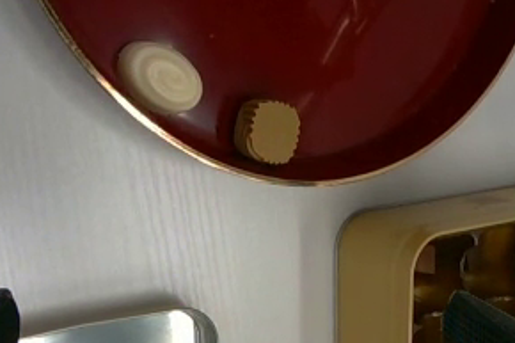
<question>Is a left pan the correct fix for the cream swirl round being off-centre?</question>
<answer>Yes.</answer>
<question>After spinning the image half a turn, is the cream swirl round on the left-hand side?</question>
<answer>No.</answer>
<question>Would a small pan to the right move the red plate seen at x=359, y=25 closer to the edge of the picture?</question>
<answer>No.</answer>
